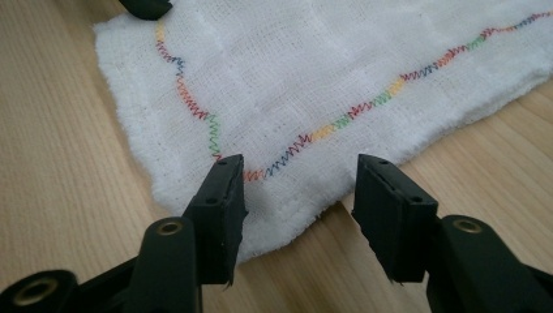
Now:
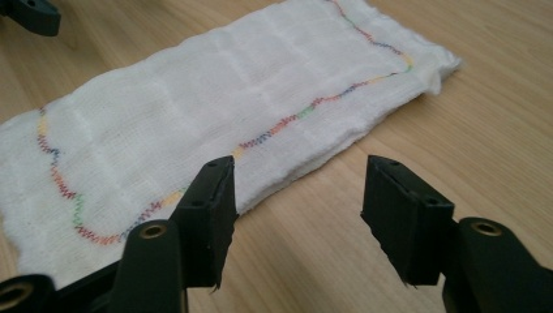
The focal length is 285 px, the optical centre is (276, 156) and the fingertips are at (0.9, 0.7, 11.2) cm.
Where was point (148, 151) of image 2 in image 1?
[290, 71]
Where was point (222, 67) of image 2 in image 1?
out of view
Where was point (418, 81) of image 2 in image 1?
out of view
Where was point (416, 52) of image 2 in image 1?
out of view
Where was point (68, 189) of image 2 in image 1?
[199, 107]
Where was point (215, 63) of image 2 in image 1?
out of view
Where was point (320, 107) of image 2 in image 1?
[492, 39]
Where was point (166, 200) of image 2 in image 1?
[316, 133]
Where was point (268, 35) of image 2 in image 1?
out of view
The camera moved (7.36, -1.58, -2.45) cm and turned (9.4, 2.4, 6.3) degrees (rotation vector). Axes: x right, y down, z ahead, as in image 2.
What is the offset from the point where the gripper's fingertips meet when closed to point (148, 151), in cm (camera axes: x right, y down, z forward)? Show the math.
Same point in image 1: (290, 71)
Lens distortion: small
Corrected for the turn = (290, 71) rotated by (-9.4, -2.4, -6.3) degrees = (271, 120)
Parallax in x = 271 − 148 = 123 px
Pixels from centre = 271 − 276 = -5 px
Depth = (focal length × move right − pixels from centre × move ahead) / parallax = (285 × 7.36 − (-5) × (-2.45)) / 123 = (2097.6 − 12.25) / 123 = 2085.35 / 123 = 17.0 cm
Right of the camera = (x − centre x) × depth / focal length = (148 − 276) × 17.0 / 285 = -7.6 cm
Down from the camera = (y − centre y) × depth / focal length = (151 − 156) × 17.0 / 285 = -0.3 cm
From the fingertips = (right, down, depth) − fingertips = (-7.6, -0.3, 17.0) − (0.9, 0.7, 11.2) = (-8.5, -1.0, 5.8) cm
Between the fingers? no
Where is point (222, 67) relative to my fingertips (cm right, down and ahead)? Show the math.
Same point in image 1: out of view, so can't triangulate
Depth ≈ 19.9 cm
Right of the camera = (x − centre x) × depth / focal length = (222 − 276) × 19.9 / 285 = -3.8 cm
Down from the camera = (y − centre y) × depth / focal length = (67 − 156) × 19.9 / 285 = -6.2 cm
From the fingertips = (right, down, depth) − fingertips = (-3.8, -6.2, 19.9) − (0.9, 0.7, 11.2) = (-4.7, -6.9, 8.7) cm
Between the fingers? no
